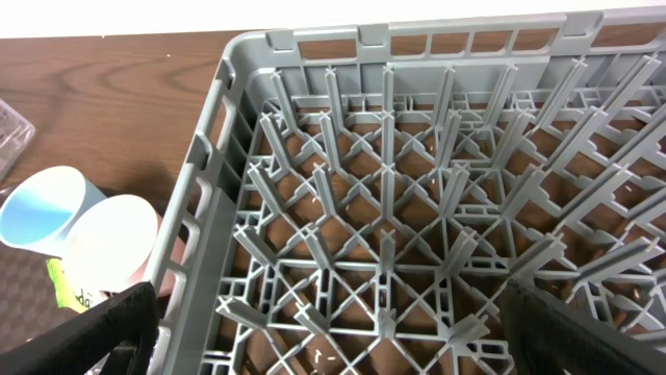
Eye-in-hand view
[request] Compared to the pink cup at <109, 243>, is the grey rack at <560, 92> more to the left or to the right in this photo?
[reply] right
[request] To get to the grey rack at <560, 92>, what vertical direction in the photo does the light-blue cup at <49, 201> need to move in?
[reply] up
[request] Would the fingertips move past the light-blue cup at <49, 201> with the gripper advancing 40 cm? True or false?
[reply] true
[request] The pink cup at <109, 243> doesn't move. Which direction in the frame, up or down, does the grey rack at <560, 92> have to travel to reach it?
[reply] down
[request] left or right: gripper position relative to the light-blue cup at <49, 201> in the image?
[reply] right
